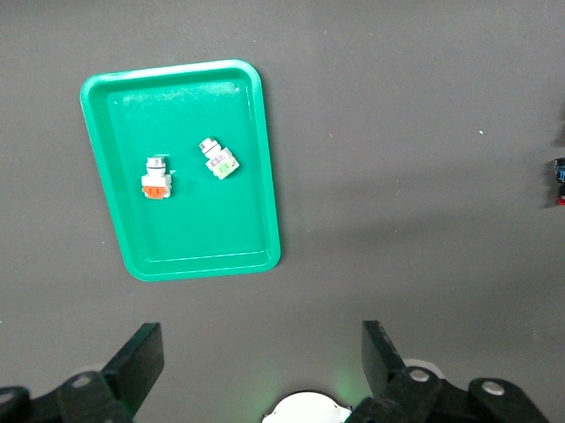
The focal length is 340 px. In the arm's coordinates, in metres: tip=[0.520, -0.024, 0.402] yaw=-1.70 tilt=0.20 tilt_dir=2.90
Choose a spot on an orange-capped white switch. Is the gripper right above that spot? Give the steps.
Orange-capped white switch: pixel (156, 179)
Where the gripper would land: (284, 182)
Error right in the picture ~ -0.196 m
Error up in the picture ~ 0.014 m
Picture right, in the arm's axes = (cos(yaw), sin(yaw)) = (cos(-1.70), sin(-1.70)) = (-0.129, -0.992)
Picture up, in the arm's axes = (-sin(yaw), cos(yaw)) = (0.992, -0.129)
Move = error right * picture right + error up * picture up = -0.196 * (-0.129, -0.992) + 0.014 * (0.992, -0.129) = (0.039, 0.193) m
New position = tip + move = (0.520, -0.024) + (0.039, 0.193) = (0.559, 0.169) m
Distance to move = sqrt(0.039**2 + 0.193**2) = 0.197 m
Lined up (within 0.02 m)? 0.197 >= 0.02, so no
